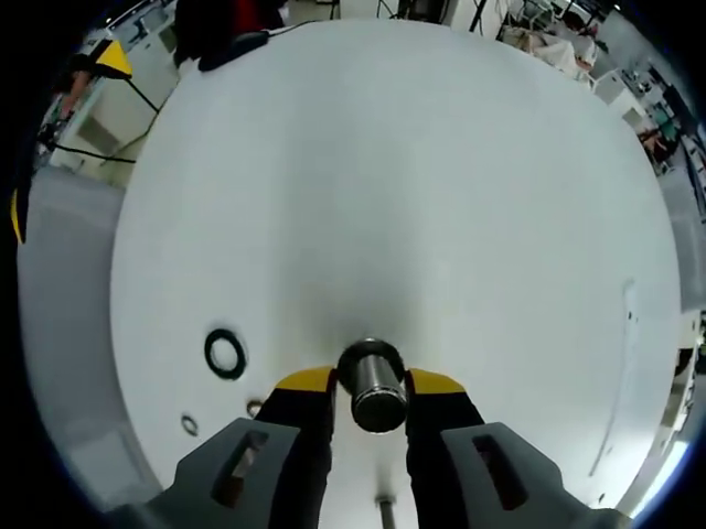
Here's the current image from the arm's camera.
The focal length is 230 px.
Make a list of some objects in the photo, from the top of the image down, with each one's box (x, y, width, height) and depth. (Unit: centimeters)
1. black rubber ring: [204, 328, 43, 52]; 12.7 cm
2. black rubber ring: [336, 338, 69, 57]; 12.5 cm
3. small metal ring: [246, 399, 18, 20]; 12.3 cm
4. small metal ring: [181, 413, 18, 23]; 11.8 cm

